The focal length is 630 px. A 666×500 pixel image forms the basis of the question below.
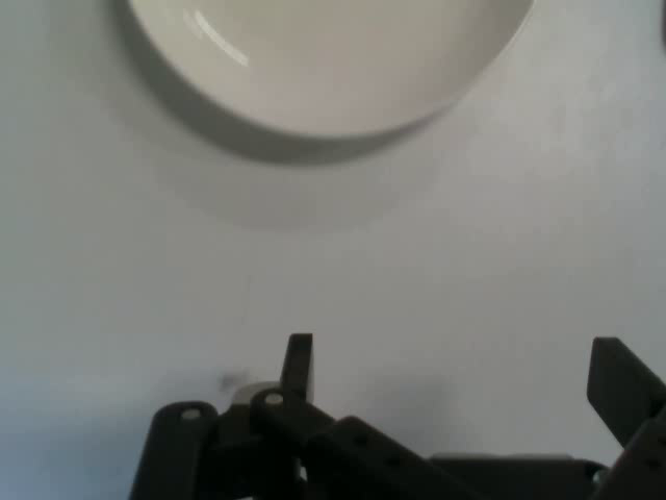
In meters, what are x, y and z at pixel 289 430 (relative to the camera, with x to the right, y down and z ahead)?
(-0.008, 0.034, 0.118)

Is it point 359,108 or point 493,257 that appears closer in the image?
point 359,108

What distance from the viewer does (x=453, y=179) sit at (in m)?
0.285

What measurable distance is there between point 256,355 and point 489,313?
0.351 ft

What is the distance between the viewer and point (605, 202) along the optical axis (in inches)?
11.30

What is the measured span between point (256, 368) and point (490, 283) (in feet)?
0.368

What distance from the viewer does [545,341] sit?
28.7 cm

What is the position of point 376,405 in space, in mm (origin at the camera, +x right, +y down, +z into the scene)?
(19, 71, 284)

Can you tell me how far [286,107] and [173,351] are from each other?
11.8cm

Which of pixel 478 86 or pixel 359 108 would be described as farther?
pixel 478 86

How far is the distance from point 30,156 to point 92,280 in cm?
6.0

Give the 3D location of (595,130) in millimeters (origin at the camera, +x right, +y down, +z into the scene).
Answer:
(118, -54, 286)

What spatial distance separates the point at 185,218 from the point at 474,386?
15.0 cm

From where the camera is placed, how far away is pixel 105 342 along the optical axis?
11.01 inches

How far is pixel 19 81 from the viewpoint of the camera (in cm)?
27.7

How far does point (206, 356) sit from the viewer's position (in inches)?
11.07

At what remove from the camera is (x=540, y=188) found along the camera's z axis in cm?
28.6

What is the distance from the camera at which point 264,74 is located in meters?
0.263

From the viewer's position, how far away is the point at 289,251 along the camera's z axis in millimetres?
282

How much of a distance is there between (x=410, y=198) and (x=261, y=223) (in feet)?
0.223

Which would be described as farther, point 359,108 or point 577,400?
point 577,400
